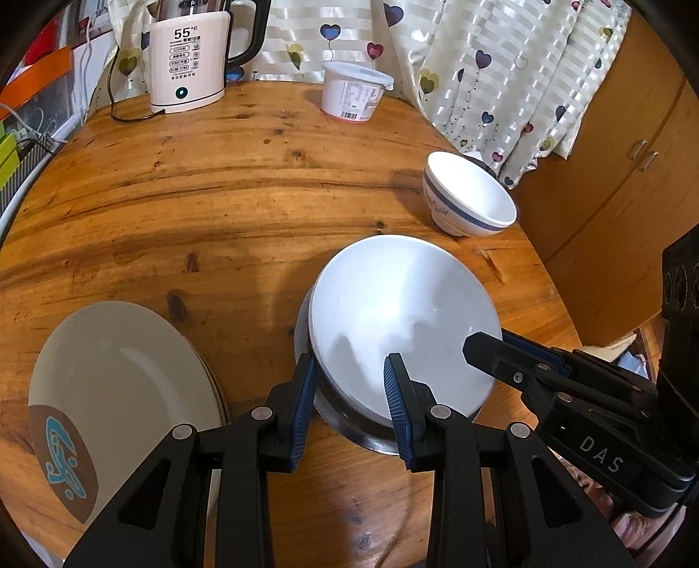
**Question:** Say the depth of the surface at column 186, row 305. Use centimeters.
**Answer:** 16.7 cm.

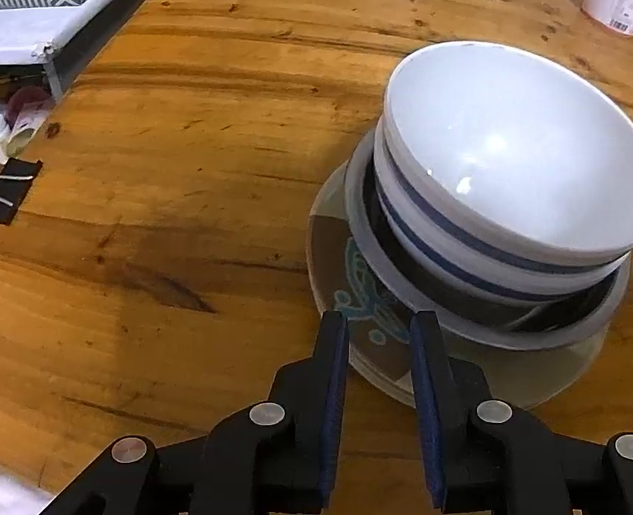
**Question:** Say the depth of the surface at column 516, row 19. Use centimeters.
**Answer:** 40.5 cm.

